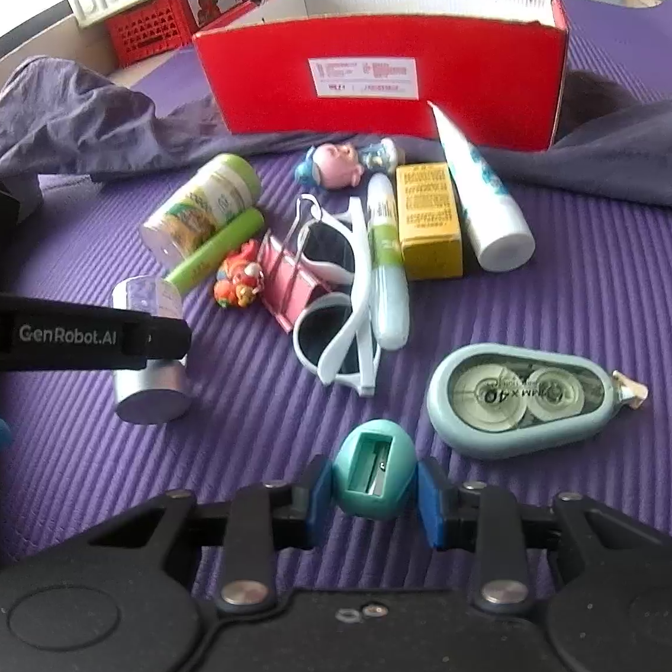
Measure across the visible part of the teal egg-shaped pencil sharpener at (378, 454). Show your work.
Real span ≈ 3.1 cm
Opposite edges: (357, 516), (390, 420)
Span in pixels = √((390 - 357)² + (516 - 420)²) = 102 px
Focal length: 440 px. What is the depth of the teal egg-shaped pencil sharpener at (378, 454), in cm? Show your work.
Depth = focal length × real span / span in pixels = 440 × 3.1 / 102 = 13.4 cm
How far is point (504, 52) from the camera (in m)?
0.223
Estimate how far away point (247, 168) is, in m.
0.262
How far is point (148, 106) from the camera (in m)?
0.335
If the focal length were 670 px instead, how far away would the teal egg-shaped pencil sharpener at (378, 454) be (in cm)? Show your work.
Depth = focal length × real span / span in pixels = 670 × 3.1 / 102 = 20.4 cm
